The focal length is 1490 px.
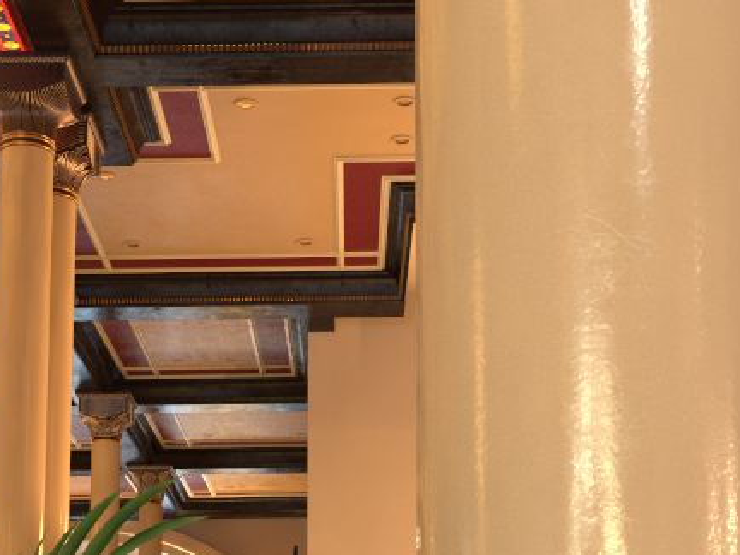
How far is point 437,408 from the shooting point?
1.26m

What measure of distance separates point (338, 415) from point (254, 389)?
3224mm

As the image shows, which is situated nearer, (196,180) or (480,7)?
(480,7)

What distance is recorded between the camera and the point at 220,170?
42.1ft

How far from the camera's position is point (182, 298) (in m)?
15.1

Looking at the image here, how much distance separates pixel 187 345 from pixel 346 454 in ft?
9.26

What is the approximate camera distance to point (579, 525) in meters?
1.13

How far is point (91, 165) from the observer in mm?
11135

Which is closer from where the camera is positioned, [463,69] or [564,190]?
[564,190]

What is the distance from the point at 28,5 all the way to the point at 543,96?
886 cm

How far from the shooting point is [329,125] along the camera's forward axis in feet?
39.6

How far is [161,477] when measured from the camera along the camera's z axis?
21.9 metres

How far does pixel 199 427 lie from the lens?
21.1 m

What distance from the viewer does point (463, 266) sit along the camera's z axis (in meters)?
1.26

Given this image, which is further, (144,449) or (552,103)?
(144,449)

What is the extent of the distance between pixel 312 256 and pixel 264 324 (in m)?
2.27

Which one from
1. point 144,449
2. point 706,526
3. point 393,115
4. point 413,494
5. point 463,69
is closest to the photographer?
point 706,526

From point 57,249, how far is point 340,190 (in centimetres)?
310

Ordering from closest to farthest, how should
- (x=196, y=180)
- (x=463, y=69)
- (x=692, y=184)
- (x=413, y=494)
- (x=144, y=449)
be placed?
(x=692, y=184), (x=463, y=69), (x=196, y=180), (x=413, y=494), (x=144, y=449)

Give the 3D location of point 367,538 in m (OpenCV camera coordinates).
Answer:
(0.01, 2.68, 15.28)

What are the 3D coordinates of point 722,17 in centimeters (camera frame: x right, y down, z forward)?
(28, -20, 127)

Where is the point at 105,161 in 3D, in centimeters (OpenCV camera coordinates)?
(-205, -85, 1186)

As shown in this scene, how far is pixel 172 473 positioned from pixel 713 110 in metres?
21.4
